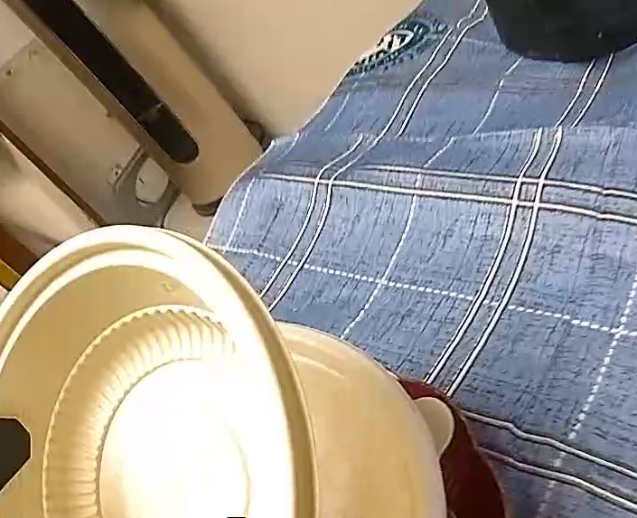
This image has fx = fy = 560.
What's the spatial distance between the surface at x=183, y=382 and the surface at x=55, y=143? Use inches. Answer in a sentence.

The Euclidean distance from the surface at x=183, y=382 to the surface at x=55, y=143 measures 81.8 inches.

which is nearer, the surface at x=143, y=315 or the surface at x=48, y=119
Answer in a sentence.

Comparing the surface at x=143, y=315 and the surface at x=48, y=119, the smaller distance from the camera belongs to the surface at x=143, y=315.

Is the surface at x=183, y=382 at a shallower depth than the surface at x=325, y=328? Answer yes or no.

Yes.

